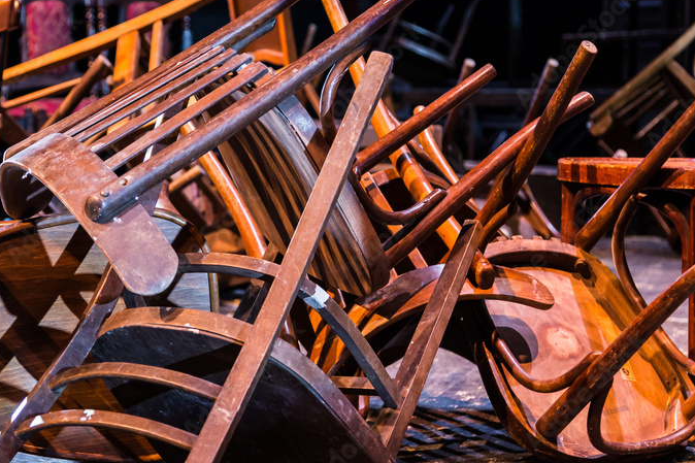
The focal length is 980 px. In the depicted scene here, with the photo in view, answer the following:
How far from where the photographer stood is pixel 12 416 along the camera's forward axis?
1538 millimetres

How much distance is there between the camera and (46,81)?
544 cm

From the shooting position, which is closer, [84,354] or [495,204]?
[84,354]

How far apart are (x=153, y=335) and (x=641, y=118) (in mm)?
5266

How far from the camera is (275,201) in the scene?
1.80 meters

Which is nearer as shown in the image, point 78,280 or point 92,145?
point 92,145

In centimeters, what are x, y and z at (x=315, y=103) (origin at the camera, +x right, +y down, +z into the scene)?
(-11, -43, 332)

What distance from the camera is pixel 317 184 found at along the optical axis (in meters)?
1.50

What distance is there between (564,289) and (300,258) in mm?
834

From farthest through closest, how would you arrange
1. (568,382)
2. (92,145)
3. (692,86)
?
(692,86)
(568,382)
(92,145)

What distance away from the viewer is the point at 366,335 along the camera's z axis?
6.24ft

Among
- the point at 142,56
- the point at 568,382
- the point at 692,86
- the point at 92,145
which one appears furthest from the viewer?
the point at 692,86

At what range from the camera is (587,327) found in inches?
81.1

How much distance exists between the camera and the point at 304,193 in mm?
1676

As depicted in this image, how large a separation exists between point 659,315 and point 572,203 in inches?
22.2

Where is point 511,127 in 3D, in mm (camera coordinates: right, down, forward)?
(1275, -809, 7731)

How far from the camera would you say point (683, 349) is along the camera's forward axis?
117 inches

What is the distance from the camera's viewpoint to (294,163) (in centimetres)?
162

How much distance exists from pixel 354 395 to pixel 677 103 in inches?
137

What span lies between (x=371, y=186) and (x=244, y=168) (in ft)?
1.18

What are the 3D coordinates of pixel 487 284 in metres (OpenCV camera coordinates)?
(0.26, 0.10, 1.84)

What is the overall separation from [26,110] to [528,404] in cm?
382

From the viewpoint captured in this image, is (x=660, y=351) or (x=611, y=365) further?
(x=660, y=351)
